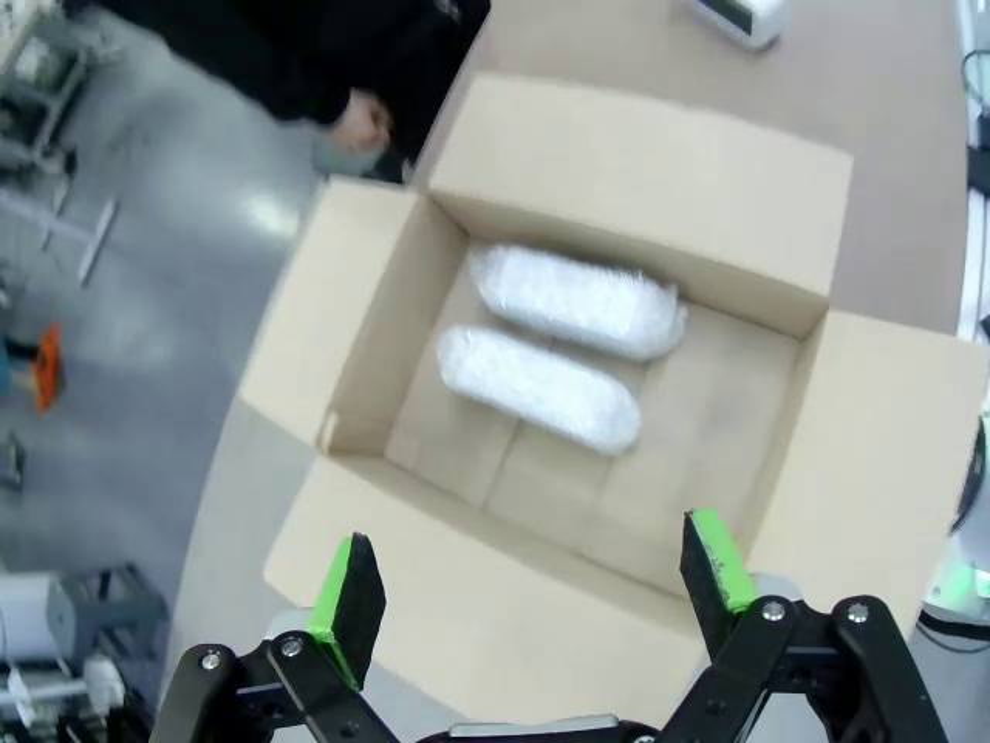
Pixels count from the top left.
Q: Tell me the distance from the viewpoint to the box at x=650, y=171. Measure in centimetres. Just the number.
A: 40
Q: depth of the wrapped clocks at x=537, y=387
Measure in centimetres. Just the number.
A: 44
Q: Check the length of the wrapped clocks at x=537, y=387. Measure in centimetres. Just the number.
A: 18
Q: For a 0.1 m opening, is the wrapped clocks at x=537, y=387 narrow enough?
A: Yep
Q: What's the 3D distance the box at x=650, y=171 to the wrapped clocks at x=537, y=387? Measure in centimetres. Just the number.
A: 19
